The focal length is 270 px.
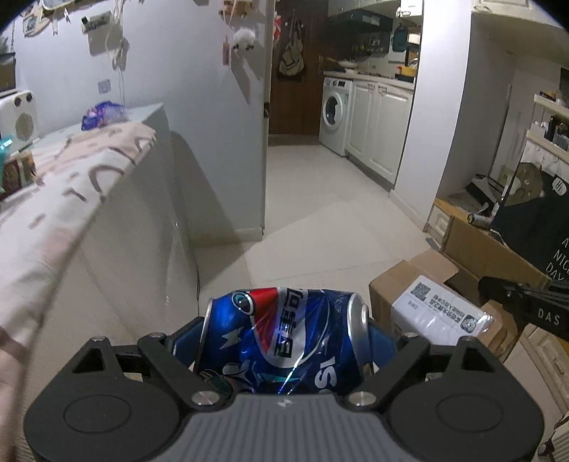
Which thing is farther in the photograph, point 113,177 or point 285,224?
point 285,224

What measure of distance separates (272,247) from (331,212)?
0.541 metres

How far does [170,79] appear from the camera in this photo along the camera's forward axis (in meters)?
0.791

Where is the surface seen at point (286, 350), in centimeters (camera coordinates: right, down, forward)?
(0.1, 4.0, 11.2)

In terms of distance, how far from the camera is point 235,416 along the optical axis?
5.4 cm

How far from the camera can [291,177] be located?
2096 mm

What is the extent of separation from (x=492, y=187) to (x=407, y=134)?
2.257 ft

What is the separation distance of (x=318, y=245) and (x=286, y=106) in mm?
2250

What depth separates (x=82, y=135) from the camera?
418 mm

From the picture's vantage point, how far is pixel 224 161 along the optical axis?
109.2 centimetres

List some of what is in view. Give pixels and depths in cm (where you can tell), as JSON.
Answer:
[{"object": "dark bag", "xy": [533, 213]}, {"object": "crushed blue Pepsi can", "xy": [284, 337], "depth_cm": 11.5}, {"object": "bigger cardboard box", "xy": [487, 248]}, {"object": "cloth-covered counter", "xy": [71, 185], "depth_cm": 21.8}]

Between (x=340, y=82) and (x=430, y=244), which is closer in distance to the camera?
(x=430, y=244)

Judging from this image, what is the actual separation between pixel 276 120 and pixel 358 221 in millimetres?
2013

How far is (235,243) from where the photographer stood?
1375mm

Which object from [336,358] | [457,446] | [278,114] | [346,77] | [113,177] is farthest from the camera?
[278,114]

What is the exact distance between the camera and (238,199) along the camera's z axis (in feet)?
4.051

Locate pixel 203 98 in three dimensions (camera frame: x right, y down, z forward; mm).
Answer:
(-319, -643, 885)

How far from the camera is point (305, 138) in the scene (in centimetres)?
307.5
